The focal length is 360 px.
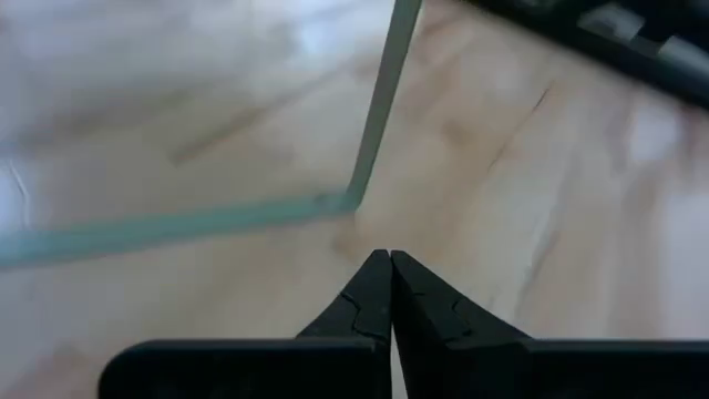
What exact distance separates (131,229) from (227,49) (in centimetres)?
17.5

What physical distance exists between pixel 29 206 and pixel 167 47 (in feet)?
0.512

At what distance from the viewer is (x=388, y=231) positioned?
0.660ft

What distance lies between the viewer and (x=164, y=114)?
0.713 feet

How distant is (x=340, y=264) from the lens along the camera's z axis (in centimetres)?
18.0

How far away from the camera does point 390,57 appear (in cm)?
14.1

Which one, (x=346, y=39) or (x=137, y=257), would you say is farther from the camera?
(x=346, y=39)

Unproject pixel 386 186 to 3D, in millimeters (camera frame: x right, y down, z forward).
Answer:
(18, -10, 223)

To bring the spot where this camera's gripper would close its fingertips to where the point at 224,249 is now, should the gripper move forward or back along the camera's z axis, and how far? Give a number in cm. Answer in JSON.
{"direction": "forward", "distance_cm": 6.0}

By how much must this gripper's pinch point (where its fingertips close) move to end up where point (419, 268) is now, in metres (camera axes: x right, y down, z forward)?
(0.005, -0.002, -0.019)

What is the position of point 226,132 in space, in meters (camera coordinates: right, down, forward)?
(-0.080, -0.043, 0.220)

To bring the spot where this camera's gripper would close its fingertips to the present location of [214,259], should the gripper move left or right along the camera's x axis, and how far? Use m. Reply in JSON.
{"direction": "left", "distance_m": 0.076}

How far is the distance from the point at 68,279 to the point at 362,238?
13.1 centimetres

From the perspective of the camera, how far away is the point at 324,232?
0.190 meters

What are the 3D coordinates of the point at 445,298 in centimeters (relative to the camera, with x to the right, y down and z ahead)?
(1.8, 2.0, 7.3)

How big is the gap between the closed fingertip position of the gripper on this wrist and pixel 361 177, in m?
0.090

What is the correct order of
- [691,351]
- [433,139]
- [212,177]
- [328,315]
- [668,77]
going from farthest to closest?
[668,77]
[433,139]
[212,177]
[328,315]
[691,351]

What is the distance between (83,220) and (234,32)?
0.202 metres

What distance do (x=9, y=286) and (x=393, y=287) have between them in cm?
15.4

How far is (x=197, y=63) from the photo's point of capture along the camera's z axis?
10.14 inches

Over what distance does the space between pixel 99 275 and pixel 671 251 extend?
0.345 m

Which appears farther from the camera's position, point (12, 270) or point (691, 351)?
point (12, 270)

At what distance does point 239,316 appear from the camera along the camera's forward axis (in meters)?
0.152

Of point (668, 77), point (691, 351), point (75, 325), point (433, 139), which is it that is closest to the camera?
point (691, 351)

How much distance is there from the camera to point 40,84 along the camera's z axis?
209 millimetres

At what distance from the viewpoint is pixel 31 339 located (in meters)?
0.130
